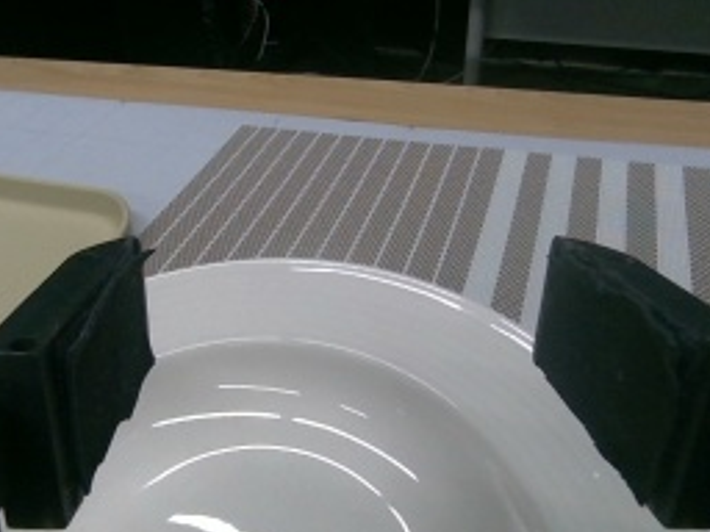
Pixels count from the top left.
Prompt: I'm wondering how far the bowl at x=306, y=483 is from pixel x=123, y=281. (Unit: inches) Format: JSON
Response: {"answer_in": 4.3}

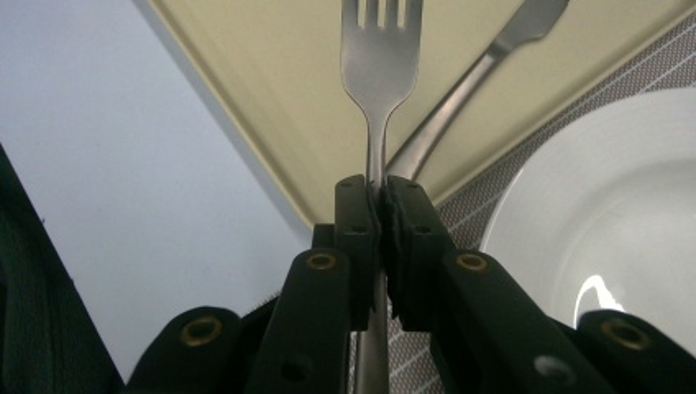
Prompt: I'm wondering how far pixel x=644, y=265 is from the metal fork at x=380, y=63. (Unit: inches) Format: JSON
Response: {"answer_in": 6.3}

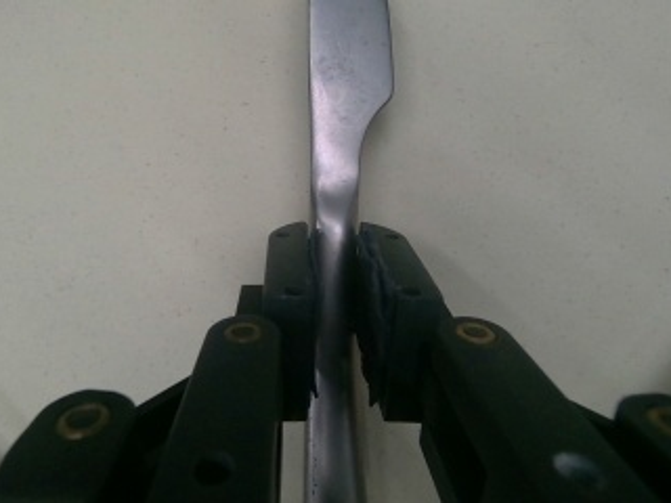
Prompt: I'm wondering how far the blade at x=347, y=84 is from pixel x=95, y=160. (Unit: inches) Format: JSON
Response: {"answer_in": 3.0}

